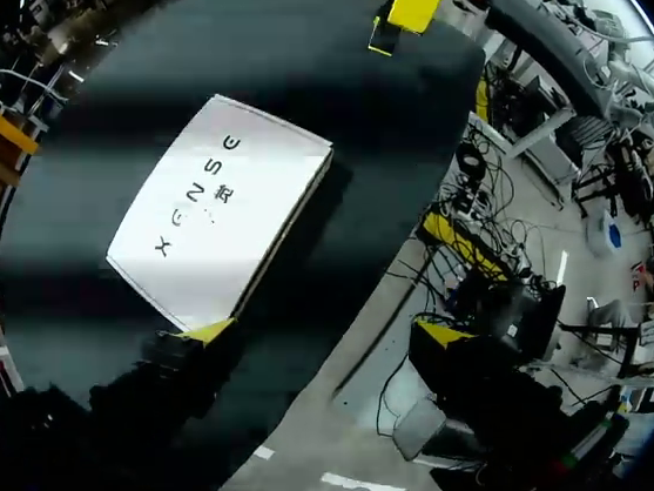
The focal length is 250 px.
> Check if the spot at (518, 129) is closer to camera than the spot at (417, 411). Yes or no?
No
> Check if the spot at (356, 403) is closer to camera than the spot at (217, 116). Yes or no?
No
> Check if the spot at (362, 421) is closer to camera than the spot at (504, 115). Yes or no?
Yes
